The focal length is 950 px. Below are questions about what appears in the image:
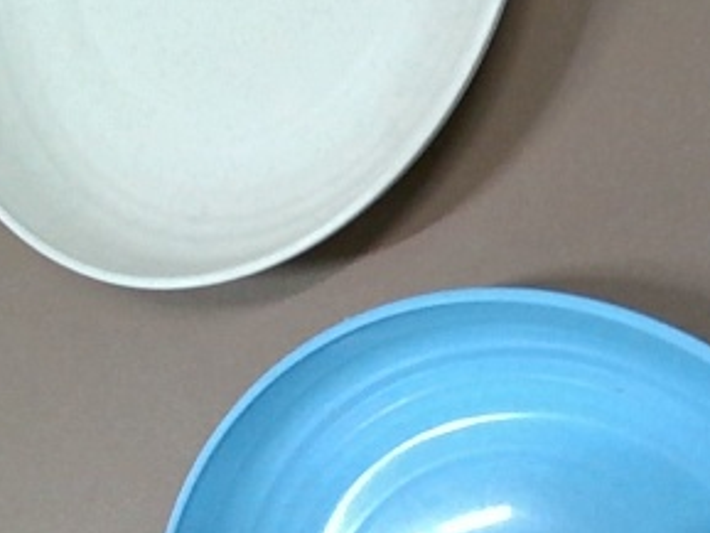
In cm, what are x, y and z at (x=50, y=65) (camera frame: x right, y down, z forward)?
(-9.1, -6.0, 31.2)

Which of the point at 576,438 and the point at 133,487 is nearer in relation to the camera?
the point at 576,438

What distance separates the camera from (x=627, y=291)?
0.720ft

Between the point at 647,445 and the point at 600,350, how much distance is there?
0.080ft

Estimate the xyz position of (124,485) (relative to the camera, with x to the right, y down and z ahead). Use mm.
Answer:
(-69, 66, 292)

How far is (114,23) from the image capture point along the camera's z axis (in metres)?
0.30

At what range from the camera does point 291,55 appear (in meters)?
0.27

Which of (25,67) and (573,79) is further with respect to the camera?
(25,67)

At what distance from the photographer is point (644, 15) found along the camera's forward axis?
222 mm

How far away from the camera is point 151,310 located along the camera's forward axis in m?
0.29

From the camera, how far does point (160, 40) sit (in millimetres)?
292

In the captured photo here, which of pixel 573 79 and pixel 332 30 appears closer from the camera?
pixel 573 79

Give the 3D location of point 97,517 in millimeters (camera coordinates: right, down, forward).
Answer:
(-79, 77, 296)

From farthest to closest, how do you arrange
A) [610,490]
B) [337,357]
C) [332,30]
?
1. [332,30]
2. [337,357]
3. [610,490]

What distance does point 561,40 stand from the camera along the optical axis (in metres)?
0.23

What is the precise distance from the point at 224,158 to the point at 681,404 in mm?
144

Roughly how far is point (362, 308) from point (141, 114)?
9.2 centimetres

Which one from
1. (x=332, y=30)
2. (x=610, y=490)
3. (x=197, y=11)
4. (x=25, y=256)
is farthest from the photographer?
(x=25, y=256)

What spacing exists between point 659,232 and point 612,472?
5.7 cm

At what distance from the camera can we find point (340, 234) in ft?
0.85

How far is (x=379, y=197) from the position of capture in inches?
9.91
